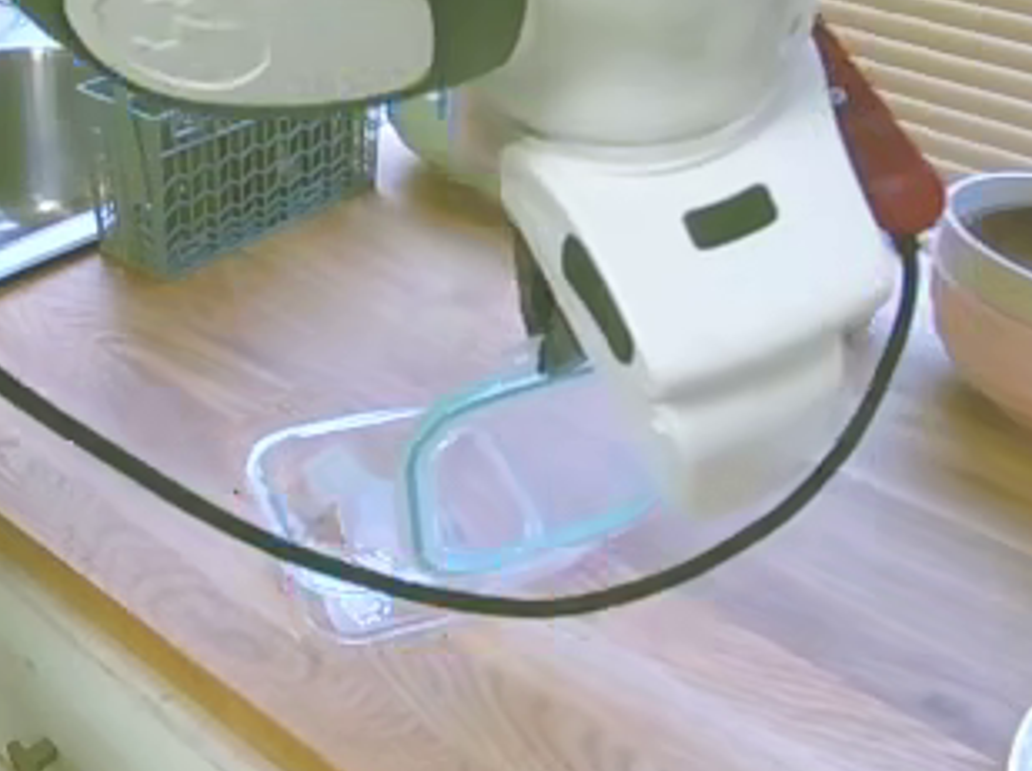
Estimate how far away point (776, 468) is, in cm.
35.5
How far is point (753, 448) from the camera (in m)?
0.337
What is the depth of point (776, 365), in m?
0.321
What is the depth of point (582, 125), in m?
0.296
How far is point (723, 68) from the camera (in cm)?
28.2
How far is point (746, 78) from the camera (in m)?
0.287
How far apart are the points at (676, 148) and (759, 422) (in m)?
0.076
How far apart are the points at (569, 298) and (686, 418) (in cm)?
8.0
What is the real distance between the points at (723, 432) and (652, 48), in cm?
10.5
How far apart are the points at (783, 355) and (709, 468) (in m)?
0.037
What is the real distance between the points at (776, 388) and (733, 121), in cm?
6.9
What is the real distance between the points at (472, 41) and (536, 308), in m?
0.233
